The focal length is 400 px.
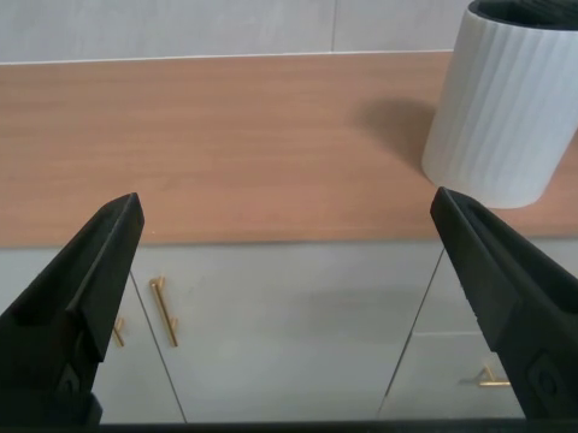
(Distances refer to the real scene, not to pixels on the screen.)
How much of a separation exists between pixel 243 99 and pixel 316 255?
0.36 m

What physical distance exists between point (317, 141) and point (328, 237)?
0.648 feet

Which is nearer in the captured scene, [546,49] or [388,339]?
[546,49]

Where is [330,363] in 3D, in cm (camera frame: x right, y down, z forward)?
(6.8, 25.0, 66.2)

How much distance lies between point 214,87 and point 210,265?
41.8 centimetres

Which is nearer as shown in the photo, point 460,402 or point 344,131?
point 344,131

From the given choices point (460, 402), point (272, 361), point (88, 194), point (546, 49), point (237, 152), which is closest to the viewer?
point (546, 49)

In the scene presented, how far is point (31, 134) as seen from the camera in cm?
58.2

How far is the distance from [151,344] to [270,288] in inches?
9.19

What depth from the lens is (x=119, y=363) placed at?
2.060ft

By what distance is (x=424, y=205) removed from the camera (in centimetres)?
46.7

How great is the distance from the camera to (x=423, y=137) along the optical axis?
594 millimetres

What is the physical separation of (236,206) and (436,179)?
246mm

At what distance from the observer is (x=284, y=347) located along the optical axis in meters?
0.61

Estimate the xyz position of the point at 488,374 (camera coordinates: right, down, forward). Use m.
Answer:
(0.360, 0.288, 0.726)

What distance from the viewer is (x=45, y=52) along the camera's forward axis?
0.83m

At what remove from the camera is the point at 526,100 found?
38.7 centimetres

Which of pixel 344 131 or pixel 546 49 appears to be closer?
pixel 546 49

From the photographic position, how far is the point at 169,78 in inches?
30.68

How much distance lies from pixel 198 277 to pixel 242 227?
10.8cm

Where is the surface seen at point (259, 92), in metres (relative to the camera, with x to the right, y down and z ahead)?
(-0.058, -0.231, 0.728)

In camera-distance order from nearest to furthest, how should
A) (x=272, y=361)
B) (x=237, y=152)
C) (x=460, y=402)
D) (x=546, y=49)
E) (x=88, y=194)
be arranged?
1. (x=546, y=49)
2. (x=88, y=194)
3. (x=237, y=152)
4. (x=272, y=361)
5. (x=460, y=402)

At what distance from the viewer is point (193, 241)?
42.2cm
